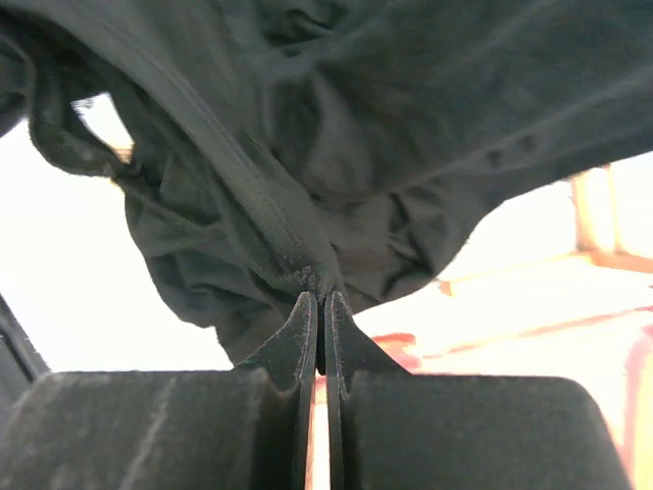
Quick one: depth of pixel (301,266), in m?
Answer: 0.150 m.
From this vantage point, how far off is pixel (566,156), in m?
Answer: 0.255 m.
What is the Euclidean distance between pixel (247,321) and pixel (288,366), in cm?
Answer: 19.2 cm.
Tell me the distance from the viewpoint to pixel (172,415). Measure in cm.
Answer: 3.1 cm.
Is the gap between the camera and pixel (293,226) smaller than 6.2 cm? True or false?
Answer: False.
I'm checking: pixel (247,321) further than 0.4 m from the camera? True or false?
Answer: False.
